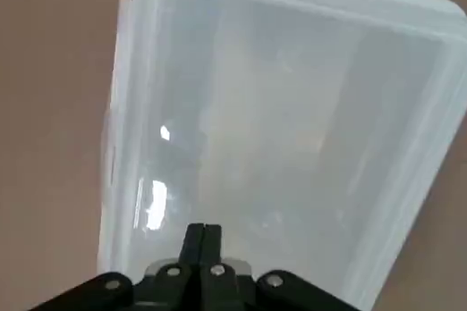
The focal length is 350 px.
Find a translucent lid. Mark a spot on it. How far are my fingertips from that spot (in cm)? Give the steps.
Where the fingertips would meet: pixel (206, 238), depth ≈ 15.6 cm
Translucent lid: pixel (287, 125), depth ≈ 28.6 cm
Forward = object depth - fingertip depth = 28.6 - 15.6 = 13.0 cm
Right of the fingertips ≈ 6.0 cm
Down from the fingertips ≈ -4.8 cm
Straight-line distance = √(forward² + right² + down²) = √(13.0² + 6.0² + (-4.8)²) = 15.1 cm
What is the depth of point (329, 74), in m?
0.271
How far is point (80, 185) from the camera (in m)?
0.312
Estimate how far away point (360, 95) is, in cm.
27.6
